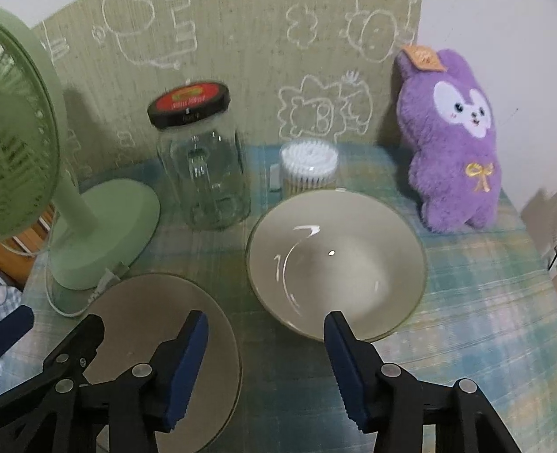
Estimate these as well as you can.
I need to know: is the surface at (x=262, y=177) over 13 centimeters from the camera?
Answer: Yes
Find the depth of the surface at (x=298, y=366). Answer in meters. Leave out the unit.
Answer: 0.190
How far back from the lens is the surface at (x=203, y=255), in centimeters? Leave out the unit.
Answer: 26.3
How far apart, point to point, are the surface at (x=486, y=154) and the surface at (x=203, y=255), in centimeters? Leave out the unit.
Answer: 31.9
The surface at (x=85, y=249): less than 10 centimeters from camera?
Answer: No
